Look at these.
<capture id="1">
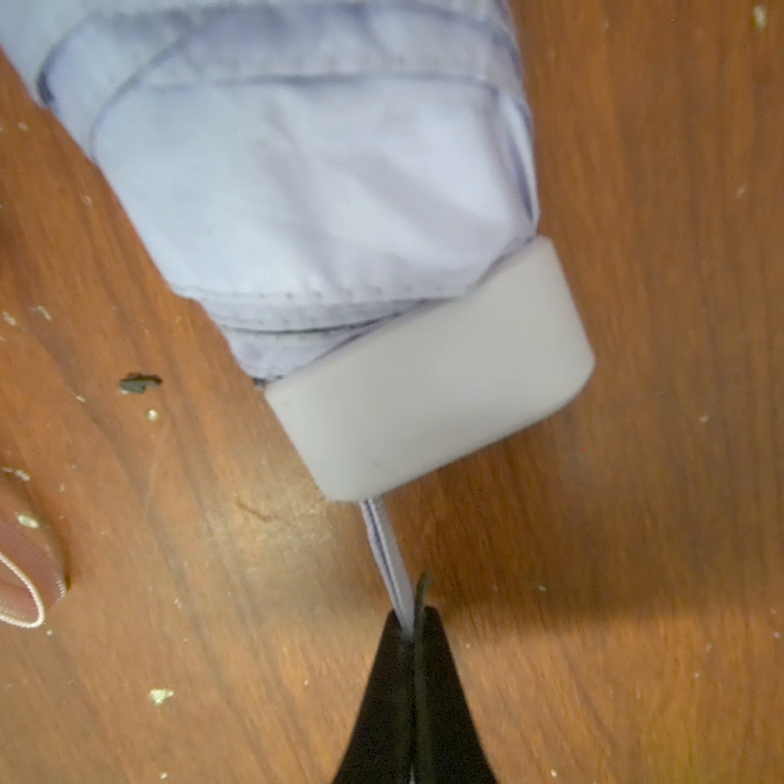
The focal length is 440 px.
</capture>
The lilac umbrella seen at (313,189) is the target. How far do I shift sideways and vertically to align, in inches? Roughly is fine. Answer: left by 1, up by 3
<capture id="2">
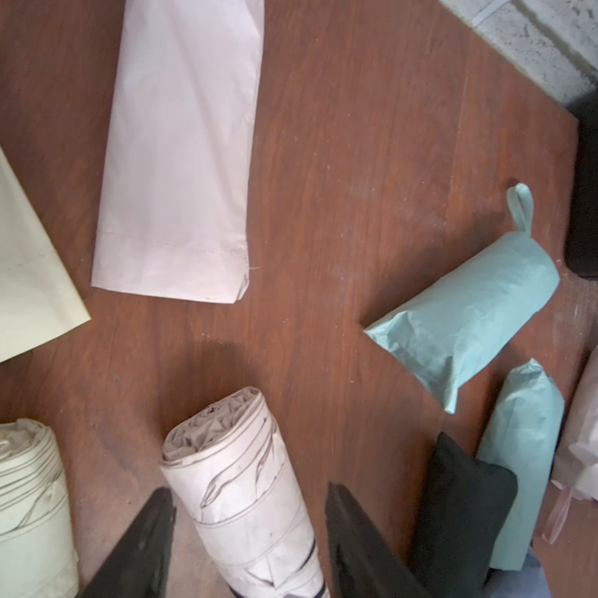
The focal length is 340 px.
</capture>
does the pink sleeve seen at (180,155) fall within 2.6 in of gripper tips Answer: No
